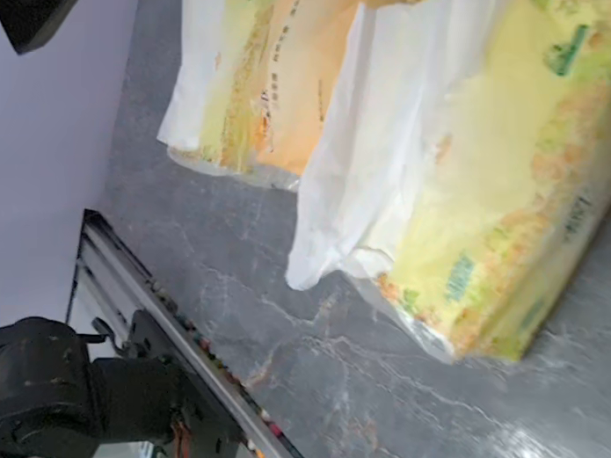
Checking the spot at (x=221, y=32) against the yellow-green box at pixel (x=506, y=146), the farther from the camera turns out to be the spot at (x=221, y=32).
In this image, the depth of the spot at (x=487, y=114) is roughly 209 mm.
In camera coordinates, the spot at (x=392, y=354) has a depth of 288 mm.
